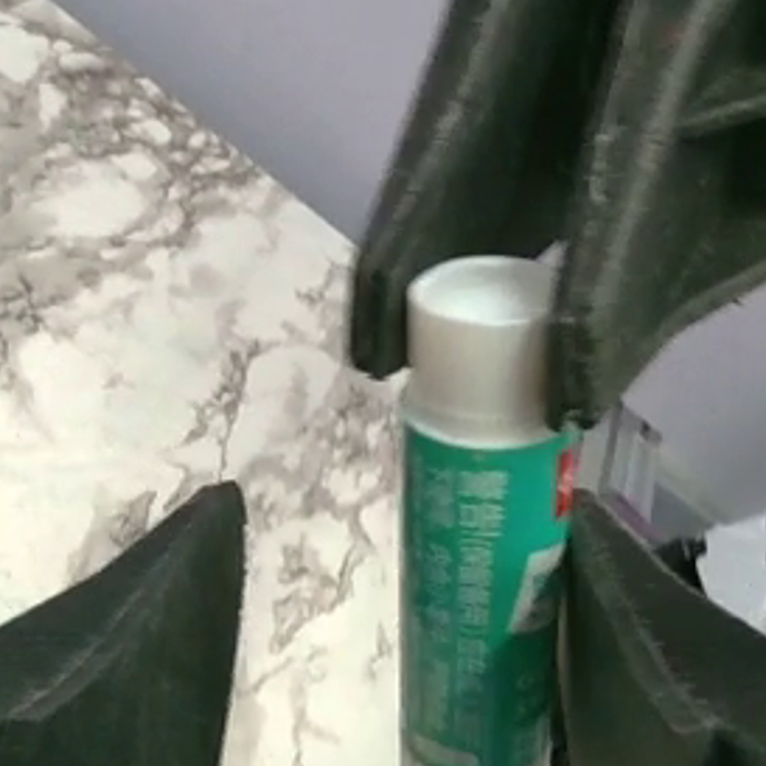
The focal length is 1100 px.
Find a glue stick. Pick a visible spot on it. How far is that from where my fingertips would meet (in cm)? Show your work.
Where the fingertips would meet: at (397, 512), depth ~ 14.9 cm
Glue stick: at (489, 472), depth ~ 11.4 cm
Ahead = object depth - fingertip depth = 11.4 - 14.9 = -3.5 cm
Right of the fingertips ~ 1.1 cm
Down from the fingertips ~ -0.9 cm
Straight-line distance = sqrt(ahead**2 + right**2 + down**2) = sqrt((-3.5)**2 + 1.1**2 + (-0.9)**2) = 3.8 cm
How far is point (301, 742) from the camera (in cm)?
52.8
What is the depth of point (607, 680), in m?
0.10
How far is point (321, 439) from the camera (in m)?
0.66
